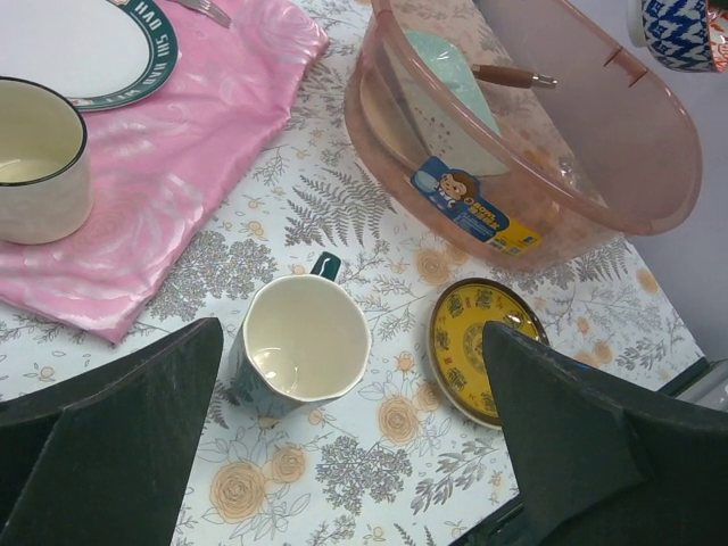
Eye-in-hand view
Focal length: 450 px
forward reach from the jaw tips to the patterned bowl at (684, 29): 10.5 in
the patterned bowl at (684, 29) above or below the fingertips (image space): above
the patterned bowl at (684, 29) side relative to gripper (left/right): right
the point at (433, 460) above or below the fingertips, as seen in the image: below
